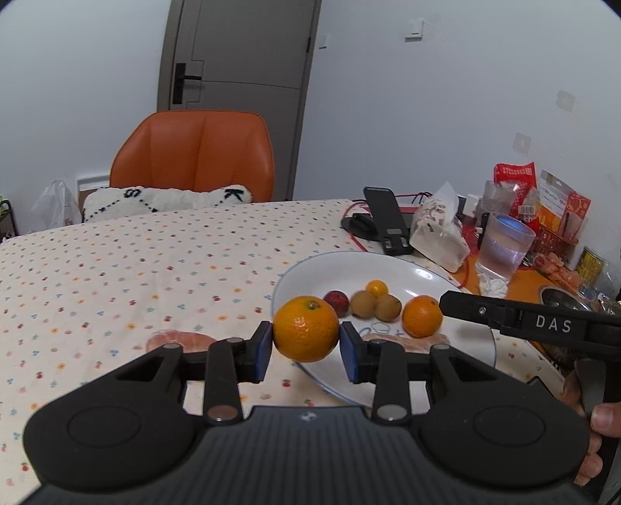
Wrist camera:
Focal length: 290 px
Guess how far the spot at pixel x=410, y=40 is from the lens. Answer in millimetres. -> 847 millimeters.
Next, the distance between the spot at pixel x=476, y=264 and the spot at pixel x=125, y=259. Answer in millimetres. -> 517 millimeters.
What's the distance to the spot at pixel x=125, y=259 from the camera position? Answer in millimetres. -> 309 millimeters.
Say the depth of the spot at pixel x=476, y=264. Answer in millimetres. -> 417 millimeters.
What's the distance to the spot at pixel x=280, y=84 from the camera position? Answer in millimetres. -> 1482 millimeters.
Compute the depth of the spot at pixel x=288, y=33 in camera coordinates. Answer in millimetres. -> 1318 millimeters.
